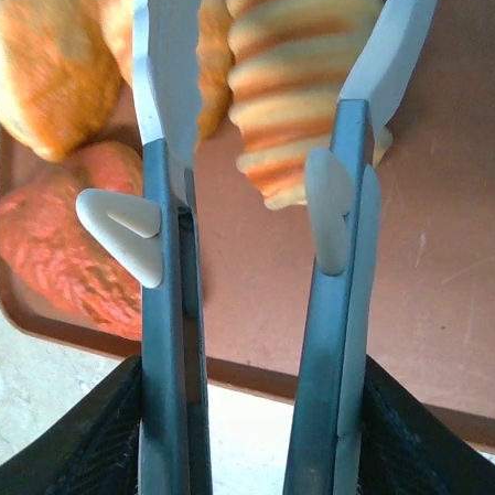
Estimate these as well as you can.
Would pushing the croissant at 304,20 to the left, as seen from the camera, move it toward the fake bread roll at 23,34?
yes
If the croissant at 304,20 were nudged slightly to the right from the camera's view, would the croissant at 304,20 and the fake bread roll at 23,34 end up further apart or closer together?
further apart
